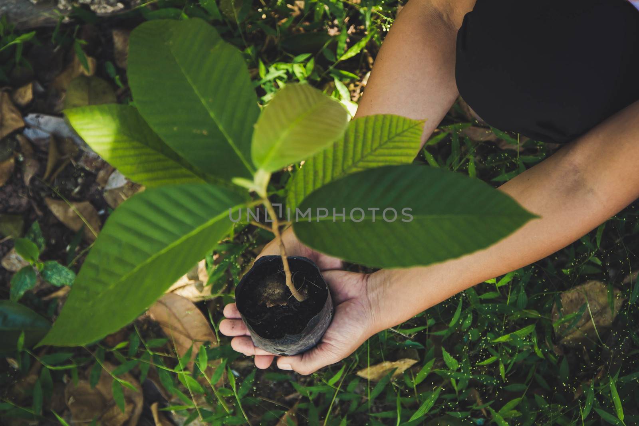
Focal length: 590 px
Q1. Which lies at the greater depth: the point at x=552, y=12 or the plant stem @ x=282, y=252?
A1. The point at x=552, y=12.

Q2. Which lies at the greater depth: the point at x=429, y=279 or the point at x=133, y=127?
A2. The point at x=429, y=279.

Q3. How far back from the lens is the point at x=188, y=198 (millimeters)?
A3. 439 millimeters.

